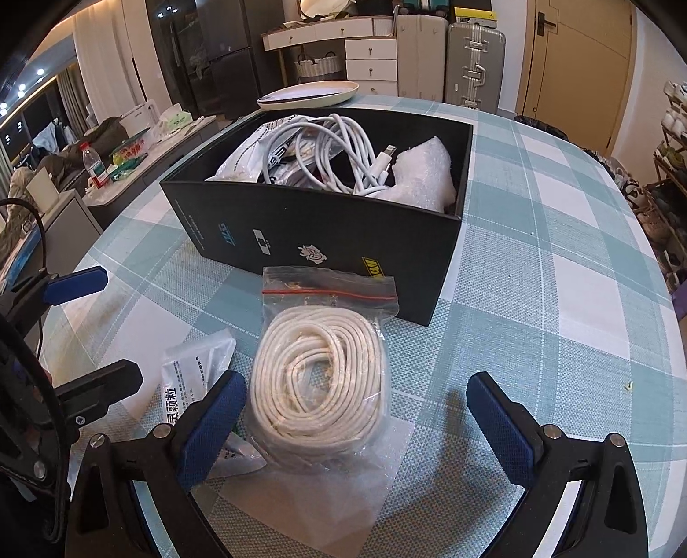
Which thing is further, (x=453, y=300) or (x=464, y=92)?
(x=464, y=92)

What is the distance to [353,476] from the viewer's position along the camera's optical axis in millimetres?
97

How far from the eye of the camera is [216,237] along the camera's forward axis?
16.1 cm

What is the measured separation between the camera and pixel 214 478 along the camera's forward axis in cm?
9.5

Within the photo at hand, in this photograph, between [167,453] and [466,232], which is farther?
[466,232]

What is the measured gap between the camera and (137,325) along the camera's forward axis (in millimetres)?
161

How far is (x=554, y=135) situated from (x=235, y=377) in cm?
131.3

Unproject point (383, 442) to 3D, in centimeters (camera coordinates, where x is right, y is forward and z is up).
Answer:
(1.8, 10.6, -7.4)

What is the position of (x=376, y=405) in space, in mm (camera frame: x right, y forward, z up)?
(13, 103, -52)

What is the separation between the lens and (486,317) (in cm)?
14.0

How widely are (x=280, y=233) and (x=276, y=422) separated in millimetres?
87

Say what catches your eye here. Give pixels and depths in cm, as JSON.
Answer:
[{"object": "black cardboard box", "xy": [325, 223], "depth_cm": 11.3}]

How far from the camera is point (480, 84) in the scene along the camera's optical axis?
3.766 ft

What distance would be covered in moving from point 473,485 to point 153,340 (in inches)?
8.29

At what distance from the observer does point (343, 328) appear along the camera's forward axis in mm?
127

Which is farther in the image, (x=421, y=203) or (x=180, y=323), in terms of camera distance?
(x=180, y=323)

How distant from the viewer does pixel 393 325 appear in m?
0.144

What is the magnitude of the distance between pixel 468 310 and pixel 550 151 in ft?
1.185
